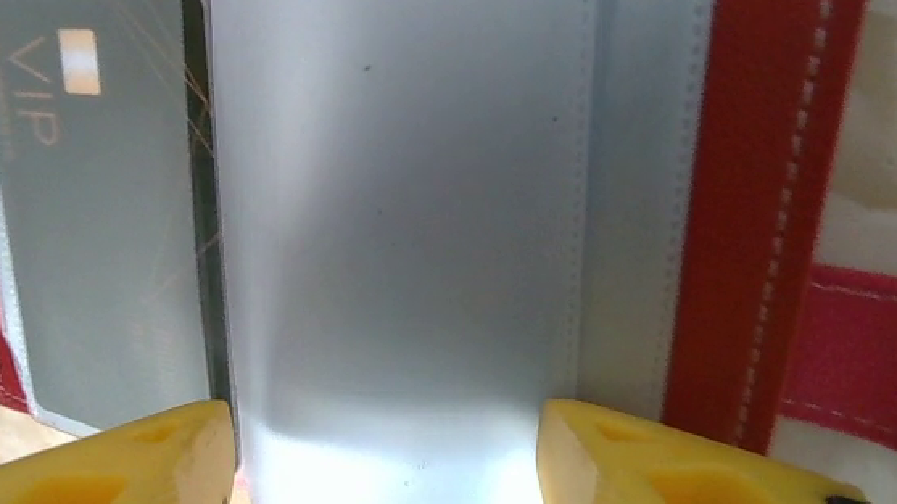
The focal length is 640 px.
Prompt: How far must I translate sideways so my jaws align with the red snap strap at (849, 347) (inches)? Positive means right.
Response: 2.2

